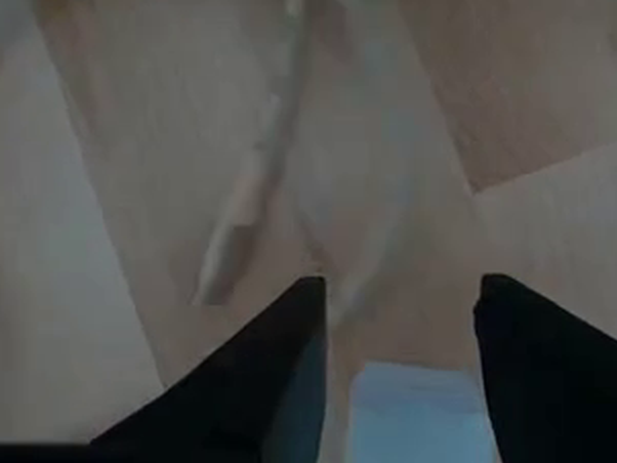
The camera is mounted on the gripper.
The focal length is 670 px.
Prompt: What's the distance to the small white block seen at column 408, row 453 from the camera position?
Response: approximately 15.6 cm

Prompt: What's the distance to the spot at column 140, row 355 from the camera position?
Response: approximately 16.8 cm

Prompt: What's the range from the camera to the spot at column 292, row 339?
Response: approximately 7.9 cm

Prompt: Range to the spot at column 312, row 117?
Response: approximately 16.2 cm

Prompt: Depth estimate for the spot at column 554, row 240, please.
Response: approximately 15.7 cm

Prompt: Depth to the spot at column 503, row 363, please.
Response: approximately 8.9 cm

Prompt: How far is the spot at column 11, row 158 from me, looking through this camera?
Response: approximately 17.1 cm

